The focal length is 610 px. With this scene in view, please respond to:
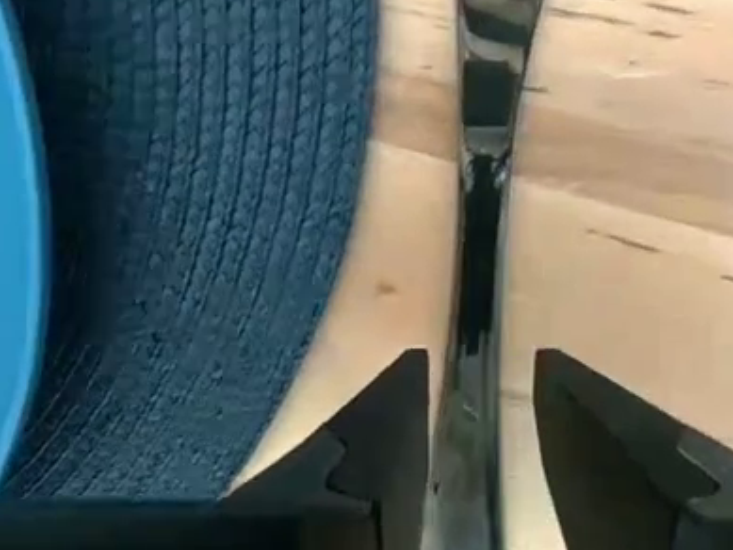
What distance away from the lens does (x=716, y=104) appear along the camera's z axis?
11.6 centimetres

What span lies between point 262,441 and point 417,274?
55 mm

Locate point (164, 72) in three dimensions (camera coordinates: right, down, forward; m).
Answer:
(-0.041, -0.041, 0.127)

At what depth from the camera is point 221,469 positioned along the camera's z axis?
0.149 metres

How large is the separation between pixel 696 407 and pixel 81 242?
0.142m

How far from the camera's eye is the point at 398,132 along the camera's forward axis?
0.125 metres

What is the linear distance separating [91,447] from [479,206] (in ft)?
0.356

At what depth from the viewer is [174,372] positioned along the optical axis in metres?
0.144

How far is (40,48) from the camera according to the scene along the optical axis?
130 millimetres

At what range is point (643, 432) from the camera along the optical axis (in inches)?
2.74

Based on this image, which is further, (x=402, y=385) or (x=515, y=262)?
(x=515, y=262)

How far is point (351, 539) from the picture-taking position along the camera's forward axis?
0.153 feet

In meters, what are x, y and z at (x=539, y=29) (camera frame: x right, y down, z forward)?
(0.034, -0.049, 0.116)

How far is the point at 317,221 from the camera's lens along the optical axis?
0.131 m

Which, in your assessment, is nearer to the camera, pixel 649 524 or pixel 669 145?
pixel 649 524

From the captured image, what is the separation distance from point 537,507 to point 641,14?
0.111m

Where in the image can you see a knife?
[473,206]

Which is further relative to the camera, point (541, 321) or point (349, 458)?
point (541, 321)
